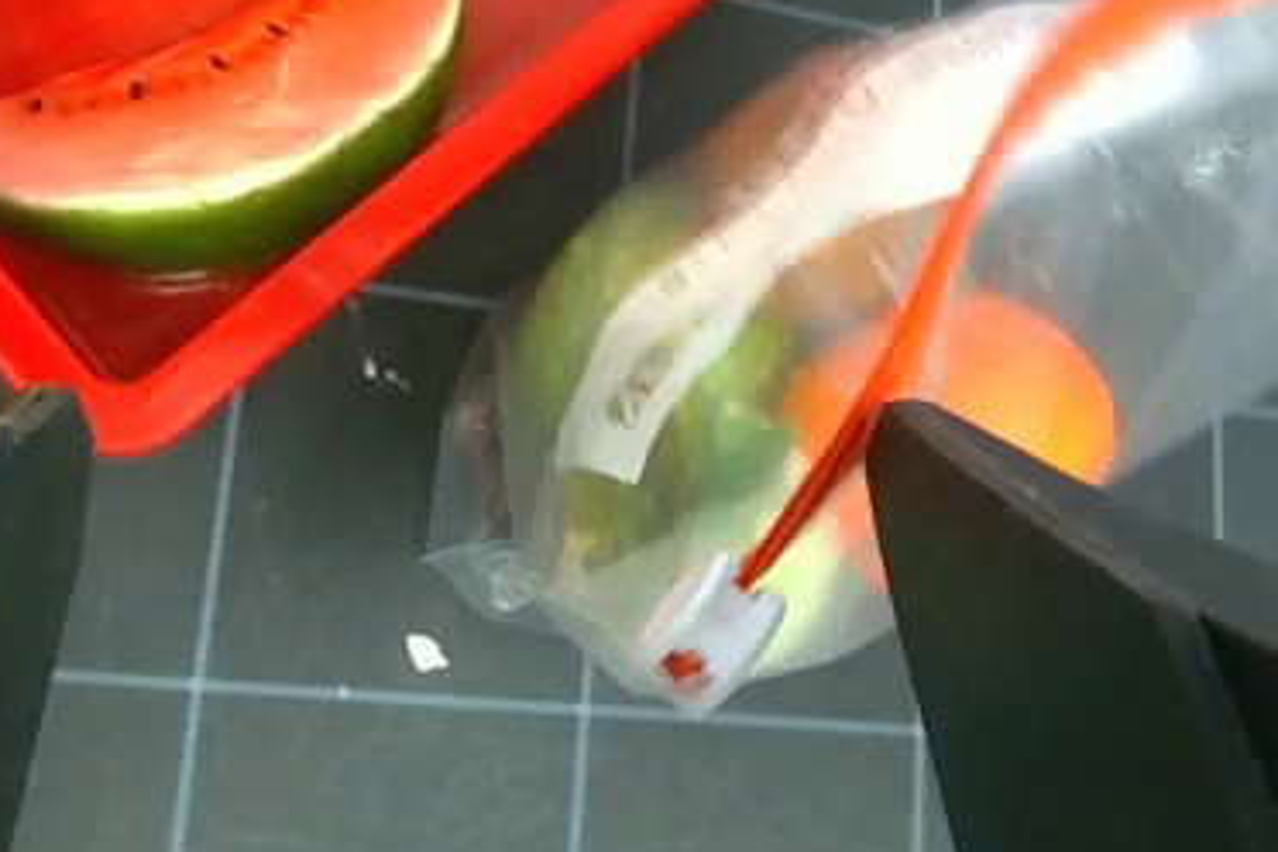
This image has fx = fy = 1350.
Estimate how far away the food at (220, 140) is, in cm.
33.4
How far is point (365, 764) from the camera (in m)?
0.348
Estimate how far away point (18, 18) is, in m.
0.357
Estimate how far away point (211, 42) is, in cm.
35.1
